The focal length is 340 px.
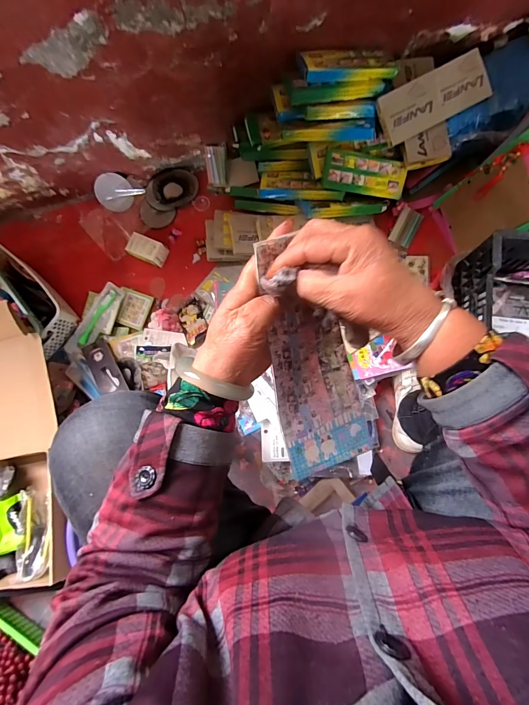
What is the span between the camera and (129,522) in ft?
0.896

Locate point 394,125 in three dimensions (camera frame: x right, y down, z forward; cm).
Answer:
(25.3, -44.4, 65.8)

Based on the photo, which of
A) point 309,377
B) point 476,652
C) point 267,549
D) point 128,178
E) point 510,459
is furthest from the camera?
point 128,178

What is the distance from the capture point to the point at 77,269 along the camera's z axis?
0.946 m

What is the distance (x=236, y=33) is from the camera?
58.3 cm

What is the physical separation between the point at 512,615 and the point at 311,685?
110mm

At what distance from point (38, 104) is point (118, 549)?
0.791m

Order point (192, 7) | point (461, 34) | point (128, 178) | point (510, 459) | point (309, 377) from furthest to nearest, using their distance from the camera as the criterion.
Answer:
point (128, 178)
point (461, 34)
point (192, 7)
point (309, 377)
point (510, 459)

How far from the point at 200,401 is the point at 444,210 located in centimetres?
74.9

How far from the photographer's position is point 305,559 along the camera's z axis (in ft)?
0.803

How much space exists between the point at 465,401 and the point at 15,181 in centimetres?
102.9

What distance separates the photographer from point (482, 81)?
0.652m

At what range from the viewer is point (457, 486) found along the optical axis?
1.140 feet

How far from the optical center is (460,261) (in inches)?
28.11

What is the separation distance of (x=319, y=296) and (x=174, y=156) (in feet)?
2.539

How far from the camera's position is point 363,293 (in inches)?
9.21

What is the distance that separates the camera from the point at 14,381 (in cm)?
83.8

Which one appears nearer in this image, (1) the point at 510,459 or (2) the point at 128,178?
(1) the point at 510,459

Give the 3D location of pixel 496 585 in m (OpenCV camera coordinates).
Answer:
(0.134, 0.134, 0.194)

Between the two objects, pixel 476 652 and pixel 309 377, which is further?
pixel 309 377

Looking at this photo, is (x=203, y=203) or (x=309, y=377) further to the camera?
(x=203, y=203)

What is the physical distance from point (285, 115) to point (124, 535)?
755 millimetres

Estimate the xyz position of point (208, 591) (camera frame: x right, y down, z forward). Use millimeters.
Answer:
(-42, 180, 253)
